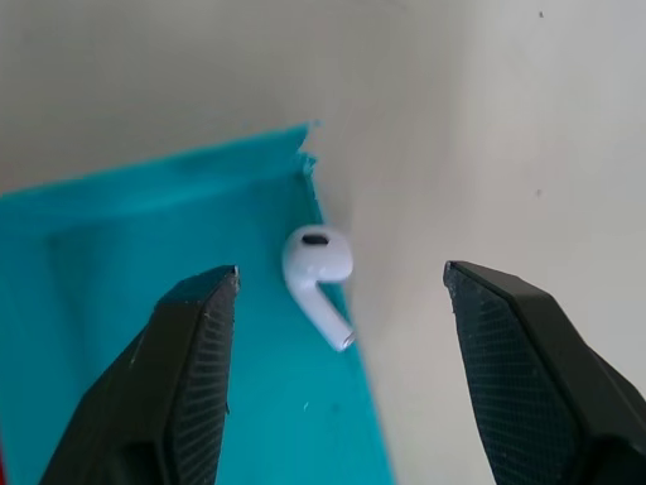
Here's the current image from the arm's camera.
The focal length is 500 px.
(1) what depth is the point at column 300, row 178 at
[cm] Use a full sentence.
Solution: The distance between the camera and the point at column 300, row 178 comes out to 14.6 cm.
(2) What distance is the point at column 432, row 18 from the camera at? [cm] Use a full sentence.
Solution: The point at column 432, row 18 appears at a camera distance of 15.8 cm.
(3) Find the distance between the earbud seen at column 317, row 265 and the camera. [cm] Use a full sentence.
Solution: The earbud seen at column 317, row 265 lies at roughly 12.7 cm from the camera.
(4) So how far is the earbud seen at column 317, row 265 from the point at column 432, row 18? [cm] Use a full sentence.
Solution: Measured in 3D, the distance from the earbud seen at column 317, row 265 to the point at column 432, row 18 is 9.1 cm.
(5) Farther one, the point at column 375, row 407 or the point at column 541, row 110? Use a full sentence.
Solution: As for the point at column 375, row 407 and the point at column 541, row 110, the farther away is the point at column 541, row 110.
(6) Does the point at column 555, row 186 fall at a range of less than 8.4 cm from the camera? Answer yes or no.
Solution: No.
